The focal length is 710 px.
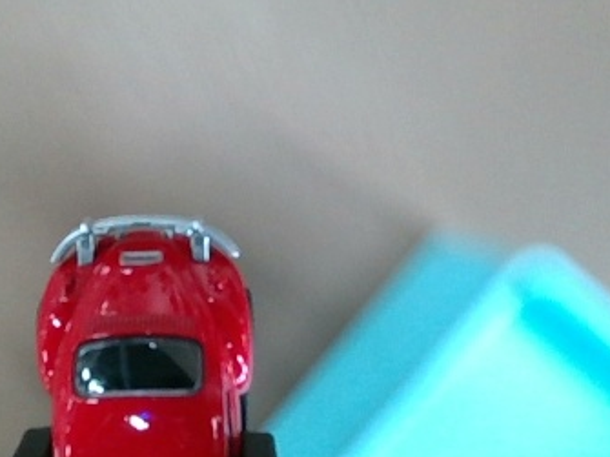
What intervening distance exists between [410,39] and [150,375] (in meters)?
0.262

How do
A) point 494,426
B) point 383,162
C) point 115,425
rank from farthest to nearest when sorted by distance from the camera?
point 494,426 → point 383,162 → point 115,425

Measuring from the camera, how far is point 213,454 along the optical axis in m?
0.133

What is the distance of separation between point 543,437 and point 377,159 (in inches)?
7.10

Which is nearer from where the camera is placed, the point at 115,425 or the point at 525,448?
the point at 115,425

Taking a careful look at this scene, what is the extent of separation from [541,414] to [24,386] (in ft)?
0.901

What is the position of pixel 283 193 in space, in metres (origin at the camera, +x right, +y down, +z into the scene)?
(-0.012, -0.017, 0.352)

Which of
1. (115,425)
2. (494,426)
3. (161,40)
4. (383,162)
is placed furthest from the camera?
(494,426)

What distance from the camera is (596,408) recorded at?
407mm

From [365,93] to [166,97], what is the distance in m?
0.097

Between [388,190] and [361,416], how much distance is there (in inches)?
4.57

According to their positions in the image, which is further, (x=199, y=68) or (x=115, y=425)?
(x=199, y=68)

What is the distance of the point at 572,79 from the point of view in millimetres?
369

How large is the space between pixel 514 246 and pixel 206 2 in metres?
0.198

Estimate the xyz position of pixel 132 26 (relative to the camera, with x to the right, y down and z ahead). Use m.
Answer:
(-0.081, -0.095, 0.323)

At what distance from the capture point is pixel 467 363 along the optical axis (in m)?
0.387

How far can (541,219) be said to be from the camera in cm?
38.0

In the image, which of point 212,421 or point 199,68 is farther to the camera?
point 199,68

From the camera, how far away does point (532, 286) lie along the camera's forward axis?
0.287 metres

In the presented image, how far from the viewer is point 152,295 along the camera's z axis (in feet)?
0.462

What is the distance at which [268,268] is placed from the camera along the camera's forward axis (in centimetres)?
35.7

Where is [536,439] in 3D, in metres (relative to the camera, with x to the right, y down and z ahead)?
(0.123, 0.114, 0.404)

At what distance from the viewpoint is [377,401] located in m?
0.298
